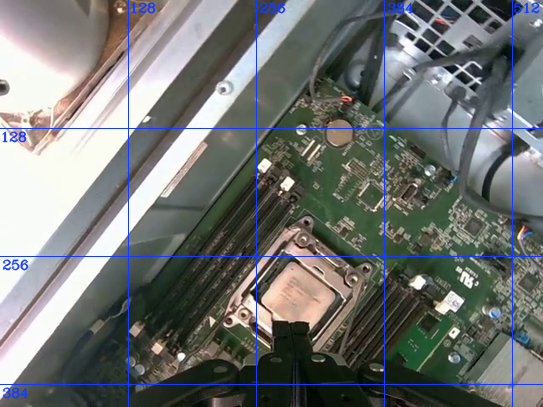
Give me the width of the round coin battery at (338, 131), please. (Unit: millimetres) 21
